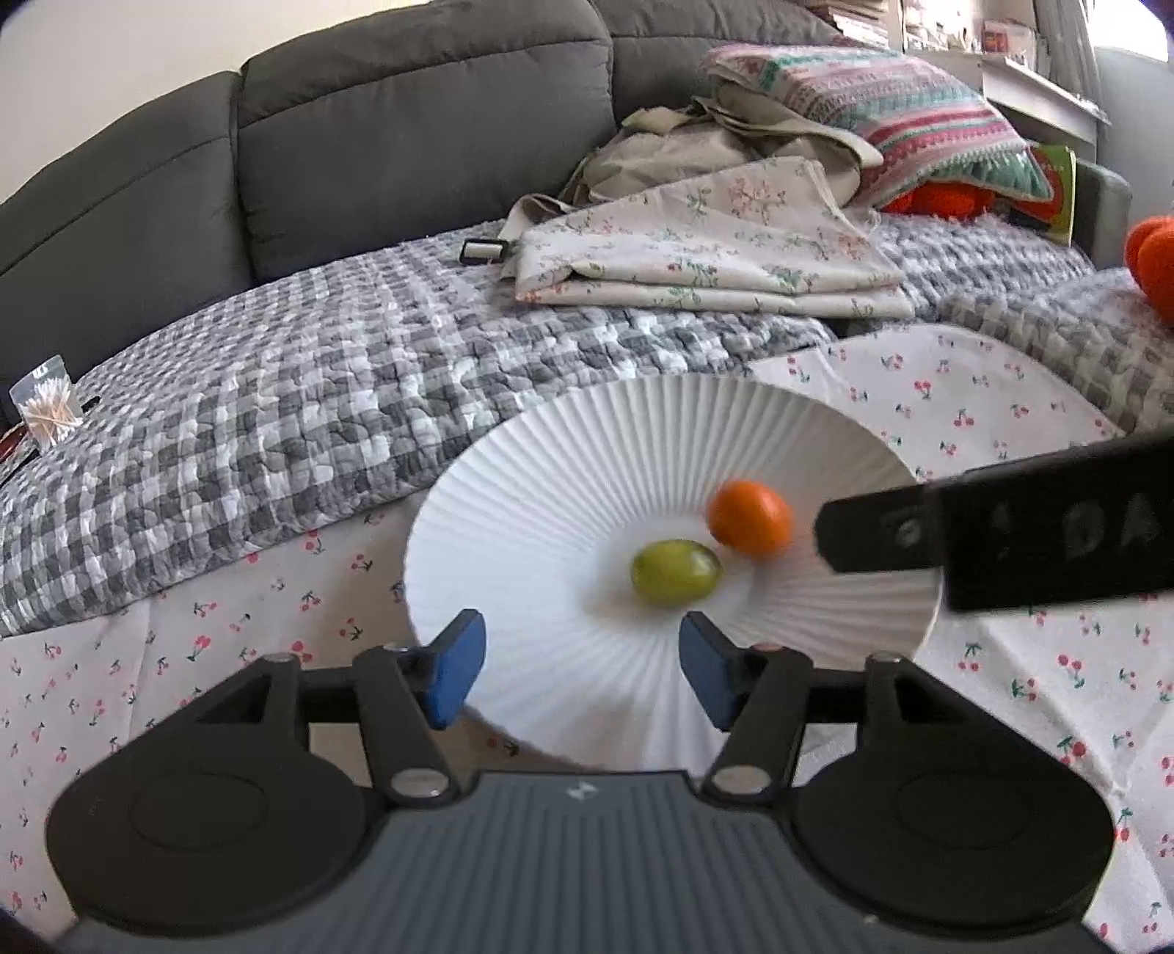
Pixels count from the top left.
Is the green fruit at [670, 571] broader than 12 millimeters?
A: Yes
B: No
A: Yes
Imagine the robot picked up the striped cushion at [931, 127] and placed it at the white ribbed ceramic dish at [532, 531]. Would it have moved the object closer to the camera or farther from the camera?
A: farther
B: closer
B: closer
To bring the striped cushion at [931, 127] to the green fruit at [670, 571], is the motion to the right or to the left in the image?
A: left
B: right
A: left
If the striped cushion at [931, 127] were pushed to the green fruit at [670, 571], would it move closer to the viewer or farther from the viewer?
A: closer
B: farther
A: closer
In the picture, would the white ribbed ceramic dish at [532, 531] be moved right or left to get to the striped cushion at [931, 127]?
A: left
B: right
B: right
